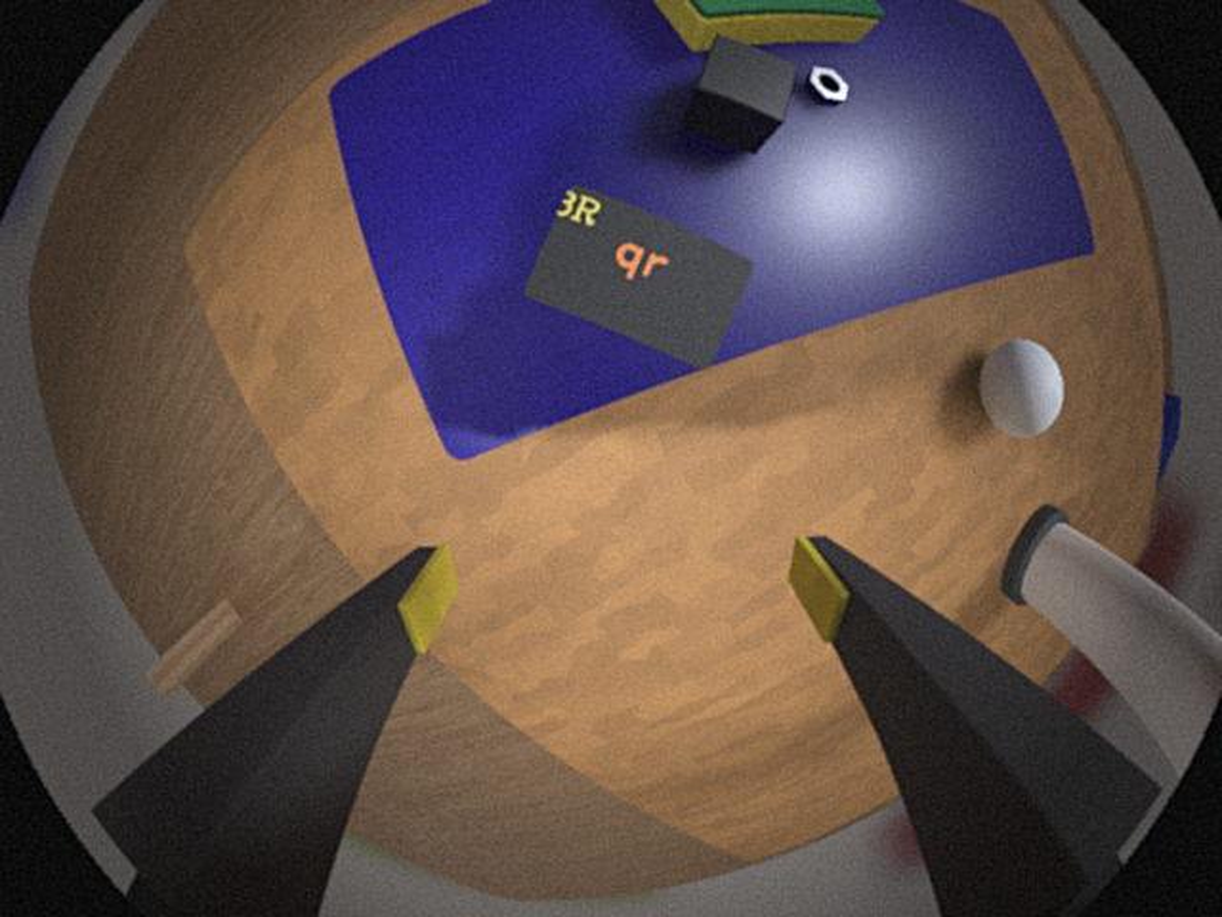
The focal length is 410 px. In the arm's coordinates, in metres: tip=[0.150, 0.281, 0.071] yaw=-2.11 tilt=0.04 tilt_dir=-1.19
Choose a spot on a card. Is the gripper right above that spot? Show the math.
Card: pixel (640, 276)
Where the gripper would land: (614, 456)
Gap right in the picture ~ 0.013 m
Gap up in the picture ~ 0.078 m
Picture right, in the arm's axes = (cos(yaw), sin(yaw)) = (cos(-2.11), sin(-2.11)) = (-0.513, -0.858)
Picture up, in the arm's axes = (-sin(yaw), cos(yaw)) = (0.858, -0.513)
Move = gap right * picture right + gap up * picture up = 0.013 * (-0.513, -0.858) + 0.078 * (0.858, -0.513) = (0.060, -0.051) m
Target = tip + move = (0.150, 0.281) + (0.060, -0.051) = (0.210, 0.230) m
Distance to move = sqrt(0.060**2 + (-0.051)**2) = 0.079 m
Lined up (within 0.02 m)? 0.079 >= 0.02, so no
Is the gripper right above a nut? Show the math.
Nut: pixel (829, 85)
Where the gripper would land: (614, 456)
Gap right in the picture ~ 0.115 m
Gap up in the picture ~ 0.193 m
Picture right, in the arm's axes = (cos(yaw), sin(yaw)) = (cos(-2.11), sin(-2.11)) = (-0.513, -0.858)
Picture up, in the arm's axes = (-sin(yaw), cos(yaw)) = (0.858, -0.513)
Move = gap right * picture right + gap up * picture up = 0.115 * (-0.513, -0.858) + 0.193 * (0.858, -0.513) = (0.107, -0.198) m
Target = tip + move = (0.150, 0.281) + (0.107, -0.198) = (0.257, 0.083) m
Distance to move = sqrt(0.107**2 + (-0.198)**2) = 0.225 m
Lined up (within 0.02 m)? 0.225 >= 0.02, so no
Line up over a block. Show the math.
Block: pixel (739, 94)
Where the gripper would land: (614, 456)
Gap right in the picture ~ 0.051 m
Gap up in the picture ~ 0.150 m
Picture right, in the arm's axes = (cos(yaw), sin(yaw)) = (cos(-2.11), sin(-2.11)) = (-0.513, -0.858)
Picture up, in the arm's axes = (-sin(yaw), cos(yaw)) = (0.858, -0.513)
Move = gap right * picture right + gap up * picture up = 0.051 * (-0.513, -0.858) + 0.150 * (0.858, -0.513) = (0.103, -0.121) m
Target = tip + move = (0.150, 0.281) + (0.103, -0.121) = (0.253, 0.160) m
Distance to move = sqrt(0.103**2 + (-0.121)**2) = 0.159 m
Lined up to begin with (within 0.02 m)? 0.159 >= 0.02, so no
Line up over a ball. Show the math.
Ball: pixel (1020, 388)
Where the gripper would land: (614, 456)
Gap right in the picture ~ 0.207 m
Gap up in the picture ~ 0.040 m
Picture right, in the arm's axes = (cos(yaw), sin(yaw)) = (cos(-2.11), sin(-2.11)) = (-0.513, -0.858)
Picture up, in the arm's axes = (-sin(yaw), cos(yaw)) = (0.858, -0.513)
Move = gap right * picture right + gap up * picture up = 0.207 * (-0.513, -0.858) + 0.040 * (0.858, -0.513) = (-0.072, -0.198) m
Target = tip + move = (0.150, 0.281) + (-0.072, -0.198) = (0.078, 0.083) m
Distance to move = sqrt((-0.072)**2 + (-0.198)**2) = 0.211 m
Lined up to begin with (within 0.02 m)? 0.211 >= 0.02, so no
